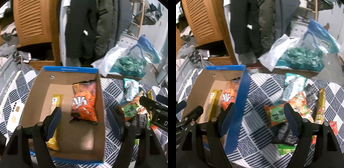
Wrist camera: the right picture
What distance separates the green packet located at (x=284, y=149) from the camera?
A: 9.5 centimeters
B: 18.4 centimeters
B
Where along the depth axis is the black packet located at (x=283, y=134), counting from the camera?
A: 83.0 centimeters
B: 32.0 centimeters
C: 19.8 centimeters
D: 51.5 centimeters
C
Which is at a greater distance from the camera, the yellow bar located at (x=214, y=102) or the spot at pixel (x=267, y=30)?
A: the spot at pixel (x=267, y=30)
B: the yellow bar located at (x=214, y=102)
A
How far into the scene is the teal packet located at (x=293, y=85), counting from the camera?
A: 48.5 centimeters
B: 29.6 centimeters
B
Estimate depth: the orange chip bag located at (x=229, y=95).
A: 26.6 centimeters
B: 13.3 centimeters
C: 53.1 centimeters
A
Please tell me the depth of the spot at pixel (x=205, y=92) as seen from the camera.
A: 33.4 centimeters
B: 15.9 centimeters
A
Let me know the depth of the spot at pixel (x=267, y=90).
A: 64.3 centimeters
B: 127.2 centimeters
C: 32.5 centimeters
C
What's the distance to the spot at pixel (x=249, y=28) from the camera position?
A: 21.0 centimeters
B: 42.5 centimeters
C: 10.4 centimeters
B
